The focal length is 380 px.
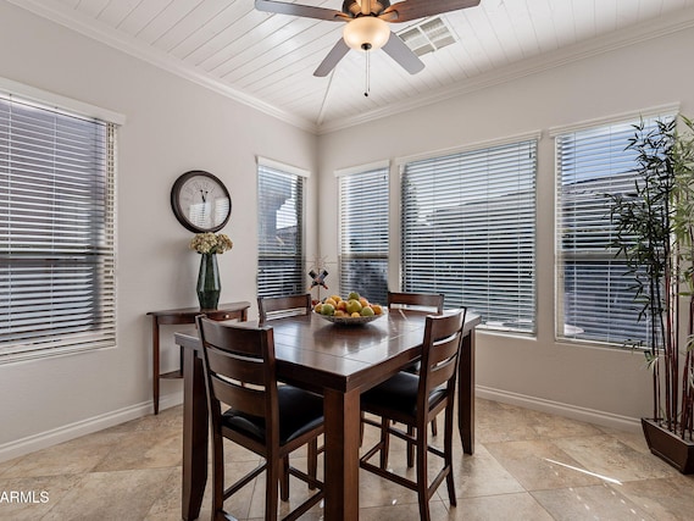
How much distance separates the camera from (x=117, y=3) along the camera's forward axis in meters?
2.46

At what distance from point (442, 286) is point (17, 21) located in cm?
368

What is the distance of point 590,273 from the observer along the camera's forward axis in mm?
2848

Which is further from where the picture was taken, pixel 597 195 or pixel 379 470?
pixel 597 195

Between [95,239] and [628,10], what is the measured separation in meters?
4.00

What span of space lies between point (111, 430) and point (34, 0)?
289 centimetres

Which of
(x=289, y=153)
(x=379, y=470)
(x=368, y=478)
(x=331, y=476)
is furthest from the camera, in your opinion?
(x=289, y=153)

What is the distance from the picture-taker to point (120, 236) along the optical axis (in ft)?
9.34

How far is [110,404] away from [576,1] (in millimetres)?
4232

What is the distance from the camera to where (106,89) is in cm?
277

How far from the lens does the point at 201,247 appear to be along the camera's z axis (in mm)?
3072

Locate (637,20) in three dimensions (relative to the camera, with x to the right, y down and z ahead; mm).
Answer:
(1993, -1649, 2553)

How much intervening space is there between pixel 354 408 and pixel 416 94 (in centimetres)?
324

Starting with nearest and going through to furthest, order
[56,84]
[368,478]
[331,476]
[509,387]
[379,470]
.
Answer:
[331,476], [379,470], [368,478], [56,84], [509,387]

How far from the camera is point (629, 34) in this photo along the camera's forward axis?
8.66ft

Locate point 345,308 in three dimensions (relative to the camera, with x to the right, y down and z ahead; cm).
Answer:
(-1, 27, 211)

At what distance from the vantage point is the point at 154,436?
2639 mm

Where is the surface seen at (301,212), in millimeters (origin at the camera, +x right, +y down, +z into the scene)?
(-532, -562, 4436)

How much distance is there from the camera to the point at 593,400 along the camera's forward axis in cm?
279

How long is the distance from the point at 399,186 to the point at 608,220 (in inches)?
72.9

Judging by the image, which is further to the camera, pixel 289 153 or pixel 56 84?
pixel 289 153

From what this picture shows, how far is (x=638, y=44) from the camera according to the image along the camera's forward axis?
2.64 metres

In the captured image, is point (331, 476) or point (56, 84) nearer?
point (331, 476)
